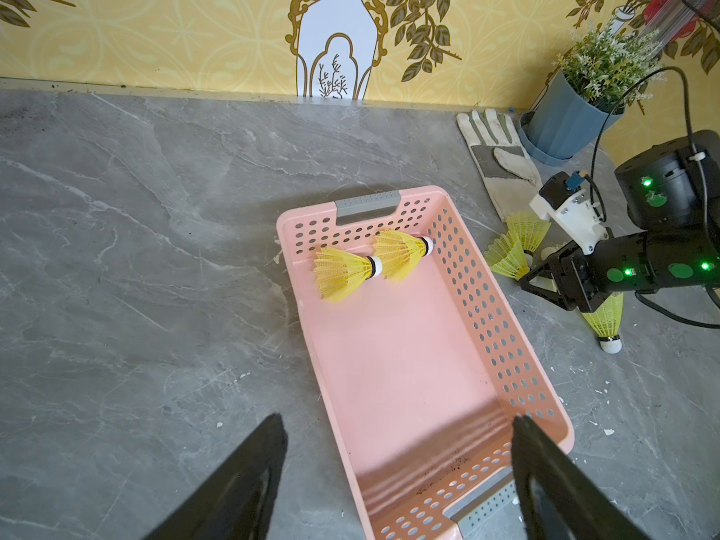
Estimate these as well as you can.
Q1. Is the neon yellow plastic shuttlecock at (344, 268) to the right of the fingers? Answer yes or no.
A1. no

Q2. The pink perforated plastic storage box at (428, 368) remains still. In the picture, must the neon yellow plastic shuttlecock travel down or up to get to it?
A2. down

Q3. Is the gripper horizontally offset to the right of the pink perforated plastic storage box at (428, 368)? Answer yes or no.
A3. no

